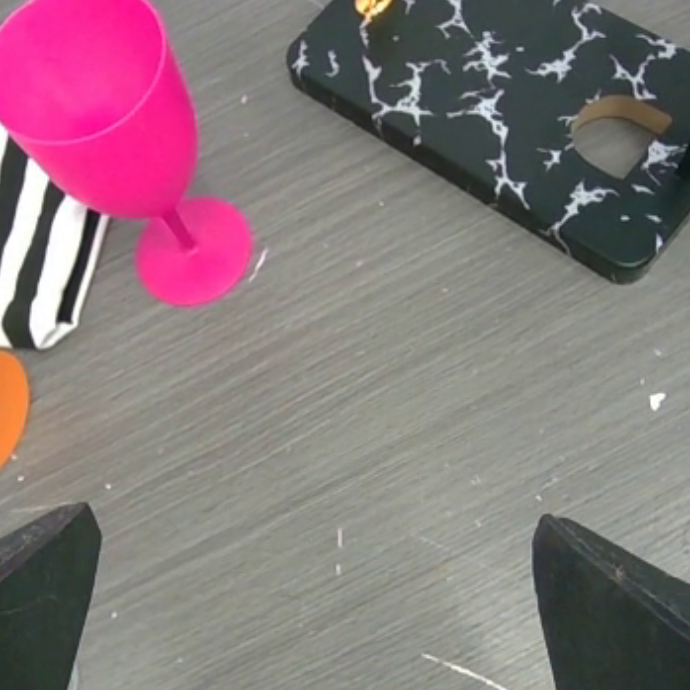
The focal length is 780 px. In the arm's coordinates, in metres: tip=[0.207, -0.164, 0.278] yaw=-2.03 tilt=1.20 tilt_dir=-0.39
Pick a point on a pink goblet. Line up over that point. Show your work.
Pink goblet: pixel (84, 87)
Where the gripper would land: (396, 630)
Error right in the image ≈ -0.139 m
Error up in the image ≈ 0.247 m
Image right, in the arm's axes = (cos(yaw), sin(yaw)) = (cos(-2.03), sin(-2.03)) = (-0.443, -0.896)
Image up, in the arm's axes = (-sin(yaw), cos(yaw)) = (0.896, -0.443)
Move = error right × image right + error up × image up = -0.139 × (-0.443, -0.896) + 0.247 × (0.896, -0.443) = (0.283, 0.015) m
Target = tip + move = (0.207, -0.164) + (0.283, 0.015) = (0.490, -0.149) m
Length of the move = √(0.283² + 0.015²) = 0.283 m
Lined up already (within 0.02 m)? 0.283 ≥ 0.02, so no
